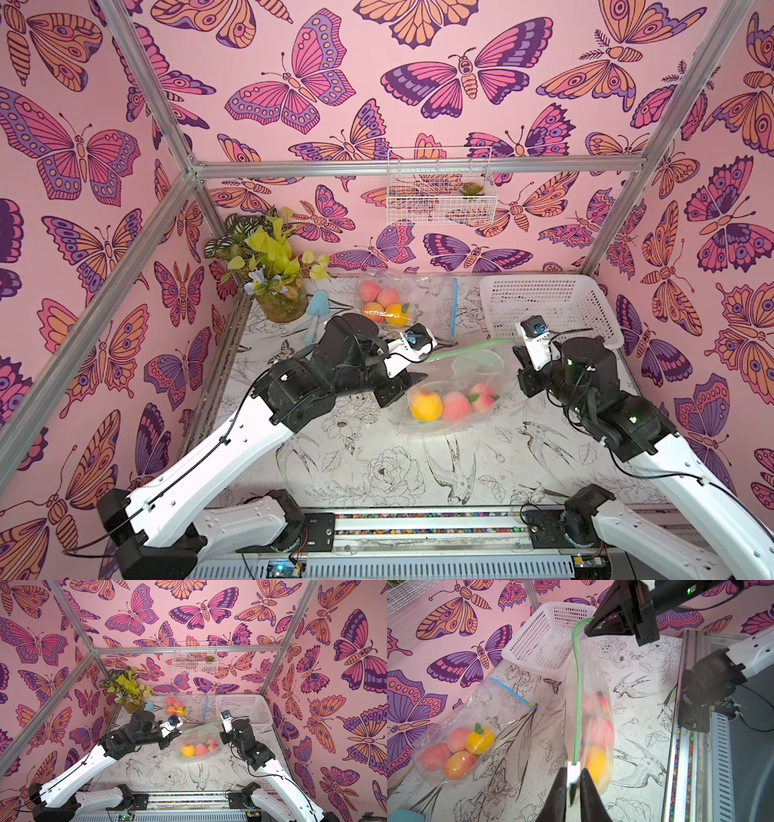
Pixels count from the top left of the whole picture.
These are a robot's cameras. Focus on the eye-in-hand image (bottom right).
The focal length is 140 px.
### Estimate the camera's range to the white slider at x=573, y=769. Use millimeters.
90

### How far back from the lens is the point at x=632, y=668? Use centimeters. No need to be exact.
51

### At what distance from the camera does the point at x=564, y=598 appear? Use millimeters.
670

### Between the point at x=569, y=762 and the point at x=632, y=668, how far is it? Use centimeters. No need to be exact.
50

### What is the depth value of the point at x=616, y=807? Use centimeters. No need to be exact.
33

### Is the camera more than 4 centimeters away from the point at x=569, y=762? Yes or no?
yes

